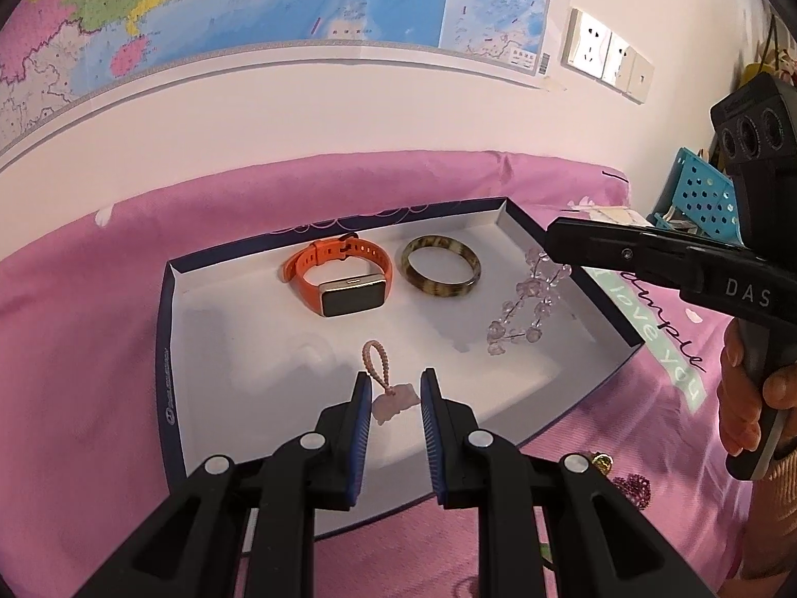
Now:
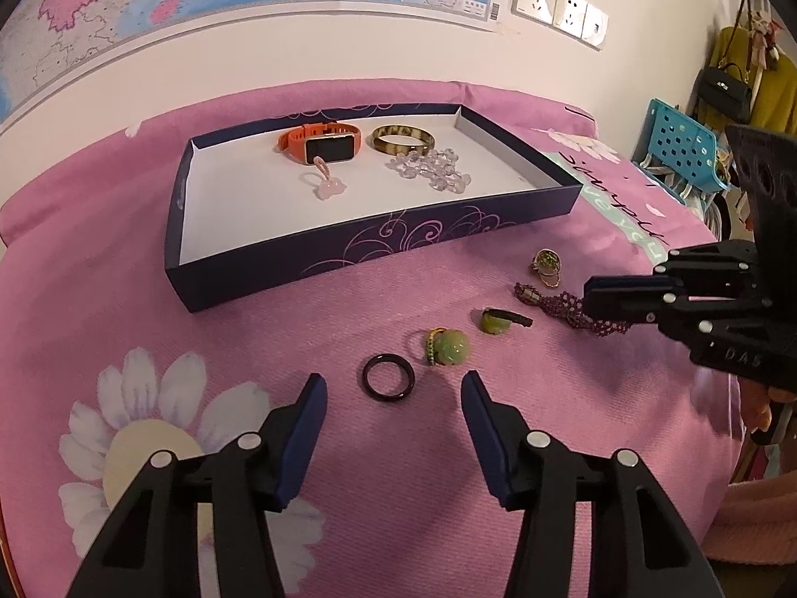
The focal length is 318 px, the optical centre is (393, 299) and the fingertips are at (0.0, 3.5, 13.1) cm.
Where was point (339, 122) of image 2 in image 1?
[361, 236]
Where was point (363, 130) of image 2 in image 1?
[392, 248]
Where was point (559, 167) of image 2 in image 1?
[620, 312]
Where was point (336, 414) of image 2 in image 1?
out of view
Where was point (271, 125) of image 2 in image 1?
[272, 241]
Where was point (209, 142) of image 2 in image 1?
[193, 265]
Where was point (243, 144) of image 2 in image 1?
[237, 268]
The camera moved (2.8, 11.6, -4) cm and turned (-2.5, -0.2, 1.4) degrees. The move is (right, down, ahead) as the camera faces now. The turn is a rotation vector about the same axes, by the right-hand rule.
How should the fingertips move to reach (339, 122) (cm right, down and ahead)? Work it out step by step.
Match in image 1: (361, 236)
Lens distortion: too large to triangulate
Estimated depth ≈ 27.6 cm
Right of the camera ≈ -5.4 cm
Down from the camera ≈ -17.6 cm
Offset = (right, down, depth) − fingertips = (-5.4, -17.6, 27.6) − (0.0, 3.5, 13.1) = (-5.4, -21.1, 14.5) cm
Between the fingers? no
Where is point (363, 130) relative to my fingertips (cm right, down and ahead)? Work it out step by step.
Match in image 1: (392, 248)
Lens distortion: too large to triangulate
Estimated depth ≈ 28.4 cm
Right of the camera ≈ -3.0 cm
Down from the camera ≈ -16.9 cm
Offset = (right, down, depth) − fingertips = (-3.0, -16.9, 28.4) − (0.0, 3.5, 13.1) = (-3.0, -20.4, 15.3) cm
Between the fingers? no
